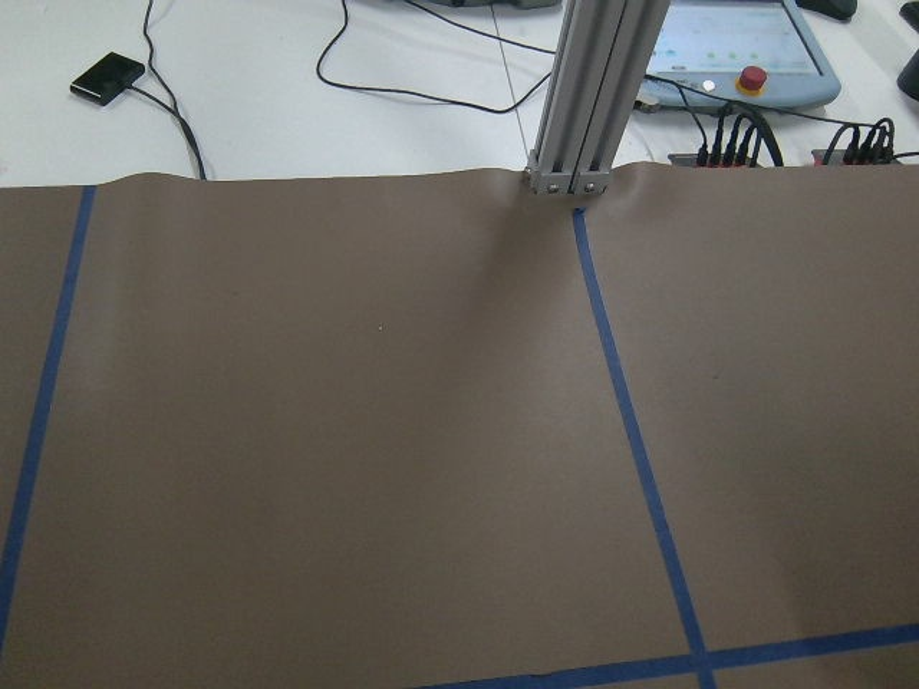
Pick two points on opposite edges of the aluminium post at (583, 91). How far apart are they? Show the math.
Actual span ≈ 6.6 cm
Endpoints: (549, 83), (633, 103)
Span in the image = √((633 − 549)² + (103 − 83)²) = 86 px
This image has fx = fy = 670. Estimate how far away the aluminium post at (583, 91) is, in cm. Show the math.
Depth = focal length × actual span / span in the image = 670 × 6.6 / 86 = 51.4 cm
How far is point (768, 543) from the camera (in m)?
0.435
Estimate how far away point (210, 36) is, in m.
0.817
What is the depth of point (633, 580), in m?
0.416
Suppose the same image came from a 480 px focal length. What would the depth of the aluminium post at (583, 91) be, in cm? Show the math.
Depth = focal length × actual span / span in the image = 480 × 6.6 / 86 = 36.8 cm
